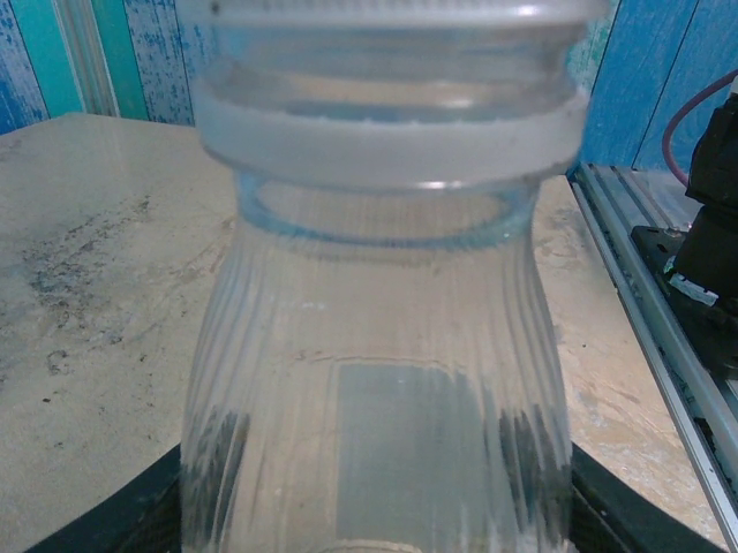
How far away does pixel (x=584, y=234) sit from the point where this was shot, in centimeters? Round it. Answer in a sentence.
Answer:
The estimated depth of pixel (x=584, y=234) from the camera is 44 cm.
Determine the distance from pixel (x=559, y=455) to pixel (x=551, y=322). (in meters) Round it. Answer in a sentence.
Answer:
Going straight from pixel (x=559, y=455) to pixel (x=551, y=322) covers 0.27 m.
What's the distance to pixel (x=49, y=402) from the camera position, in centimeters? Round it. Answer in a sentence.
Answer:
From the viewpoint of this photo, pixel (x=49, y=402) is 24 cm away.
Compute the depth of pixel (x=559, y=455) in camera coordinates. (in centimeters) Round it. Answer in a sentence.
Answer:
Along the camera's viewing axis, pixel (x=559, y=455) is 7 cm out.
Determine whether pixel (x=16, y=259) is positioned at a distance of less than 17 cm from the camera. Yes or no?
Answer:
No.
